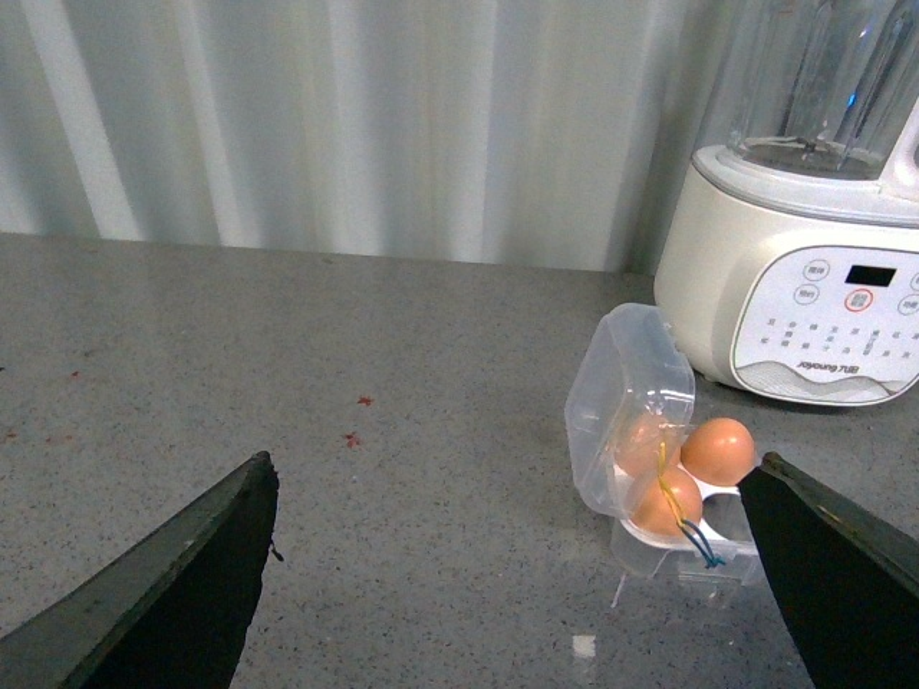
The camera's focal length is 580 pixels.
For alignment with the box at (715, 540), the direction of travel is right.
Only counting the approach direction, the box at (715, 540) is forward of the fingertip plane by 14 centimetres.
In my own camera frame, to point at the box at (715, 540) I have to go down.
